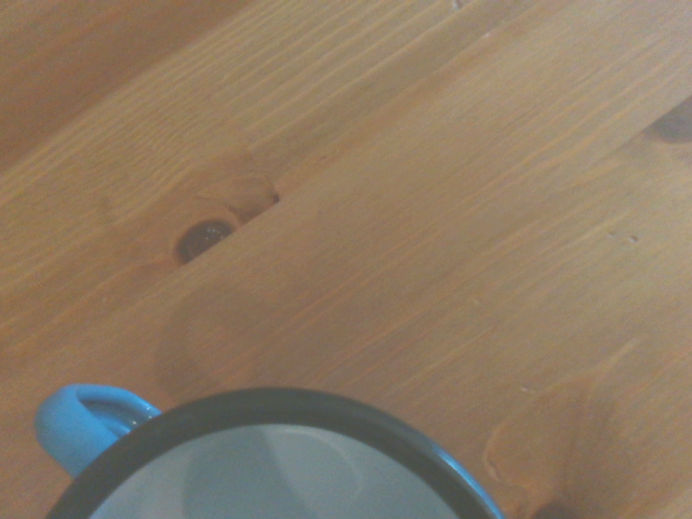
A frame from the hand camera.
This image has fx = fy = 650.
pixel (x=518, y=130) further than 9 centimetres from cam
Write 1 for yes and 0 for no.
1
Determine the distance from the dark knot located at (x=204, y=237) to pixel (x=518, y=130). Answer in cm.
around 10 centimetres
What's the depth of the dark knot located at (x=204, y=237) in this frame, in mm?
around 200 millimetres
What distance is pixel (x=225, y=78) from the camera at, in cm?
around 21 centimetres
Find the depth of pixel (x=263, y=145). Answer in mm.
around 205 millimetres
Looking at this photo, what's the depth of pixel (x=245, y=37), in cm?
around 21 centimetres
